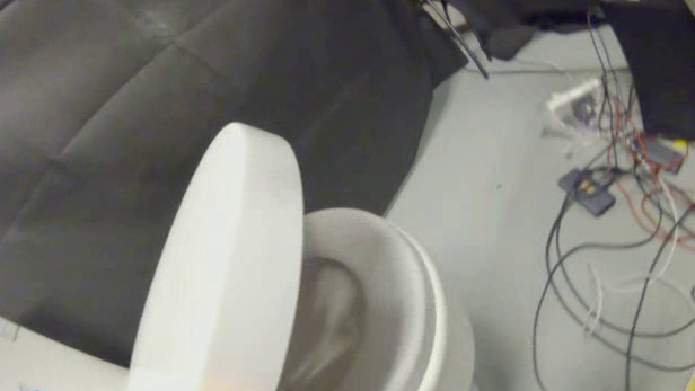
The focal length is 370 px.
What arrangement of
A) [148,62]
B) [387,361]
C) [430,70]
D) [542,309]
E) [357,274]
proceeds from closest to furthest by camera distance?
[387,361] < [357,274] < [542,309] < [148,62] < [430,70]

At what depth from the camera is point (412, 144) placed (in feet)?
3.345

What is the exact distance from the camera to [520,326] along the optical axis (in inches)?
20.17

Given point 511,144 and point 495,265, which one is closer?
point 495,265

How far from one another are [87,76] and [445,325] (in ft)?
2.277

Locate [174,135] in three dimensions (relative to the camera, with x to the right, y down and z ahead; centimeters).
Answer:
(-31.3, -14.1, 63.3)

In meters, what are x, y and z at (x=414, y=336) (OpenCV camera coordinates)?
(0.048, 0.106, 0.230)

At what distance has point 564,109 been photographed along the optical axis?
72.2 cm

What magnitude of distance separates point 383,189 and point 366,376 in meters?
0.739

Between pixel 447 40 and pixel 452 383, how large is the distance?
1.268 meters

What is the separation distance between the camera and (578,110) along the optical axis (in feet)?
2.351

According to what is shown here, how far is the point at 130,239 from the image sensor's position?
0.616 metres

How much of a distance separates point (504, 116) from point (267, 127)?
674mm

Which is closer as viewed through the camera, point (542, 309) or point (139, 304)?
point (542, 309)

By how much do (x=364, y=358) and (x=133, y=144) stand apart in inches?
23.08

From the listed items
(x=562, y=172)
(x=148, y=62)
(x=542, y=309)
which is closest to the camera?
(x=542, y=309)

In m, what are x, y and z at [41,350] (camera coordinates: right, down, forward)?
(-0.420, 0.225, 0.334)

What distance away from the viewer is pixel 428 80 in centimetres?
106.7

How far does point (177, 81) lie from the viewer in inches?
24.26

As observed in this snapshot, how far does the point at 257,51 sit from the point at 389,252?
607mm

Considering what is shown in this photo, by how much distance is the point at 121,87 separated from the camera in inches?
21.93

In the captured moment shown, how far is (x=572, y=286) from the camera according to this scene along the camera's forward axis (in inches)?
20.17

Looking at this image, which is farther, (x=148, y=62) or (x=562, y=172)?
(x=562, y=172)
